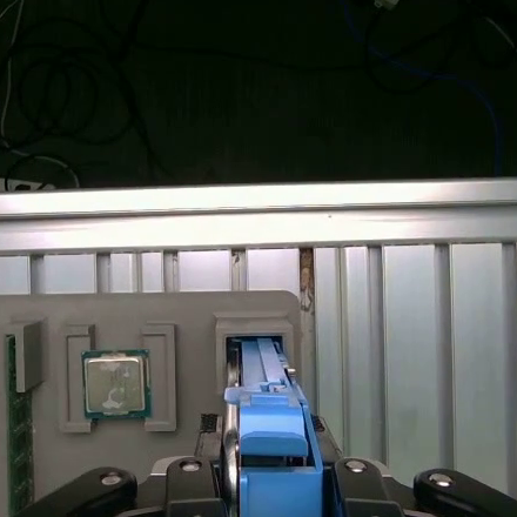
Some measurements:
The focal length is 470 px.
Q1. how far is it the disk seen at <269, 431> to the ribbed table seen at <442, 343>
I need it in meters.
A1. 0.195

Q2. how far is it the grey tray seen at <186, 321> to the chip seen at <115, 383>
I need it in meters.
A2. 0.051

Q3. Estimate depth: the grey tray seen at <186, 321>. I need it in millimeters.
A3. 265

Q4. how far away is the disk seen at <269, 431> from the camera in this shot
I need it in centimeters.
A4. 11.6

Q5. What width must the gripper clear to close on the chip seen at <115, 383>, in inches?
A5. 1.4

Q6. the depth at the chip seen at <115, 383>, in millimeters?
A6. 254

